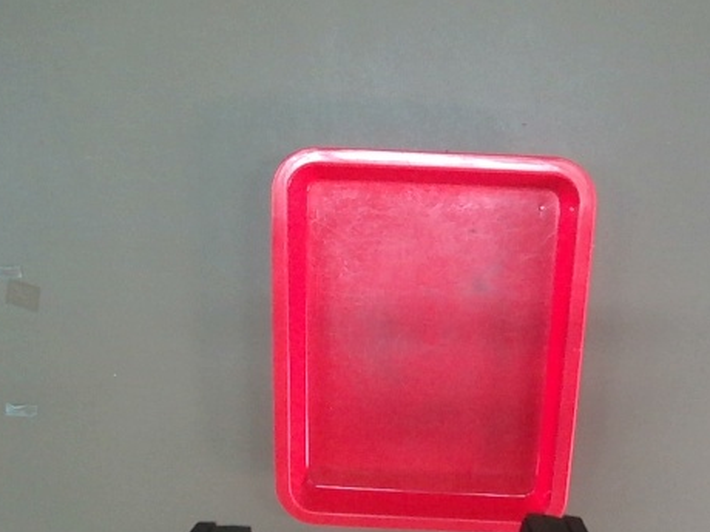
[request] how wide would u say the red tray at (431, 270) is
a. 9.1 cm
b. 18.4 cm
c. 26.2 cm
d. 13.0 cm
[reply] c.
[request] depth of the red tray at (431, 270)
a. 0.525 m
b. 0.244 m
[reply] a.
